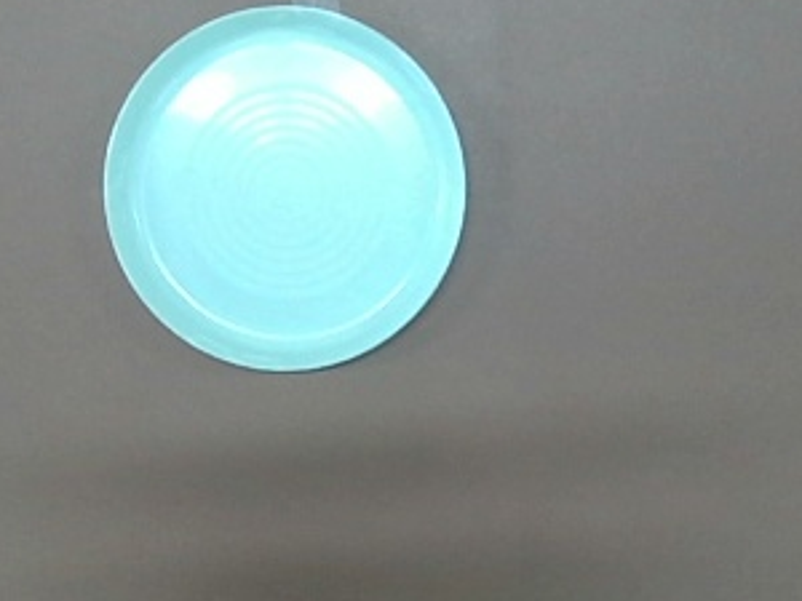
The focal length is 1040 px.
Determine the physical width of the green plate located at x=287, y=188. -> I'd estimate 18.7 centimetres.
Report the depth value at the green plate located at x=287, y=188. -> Looks like 53.5 centimetres.
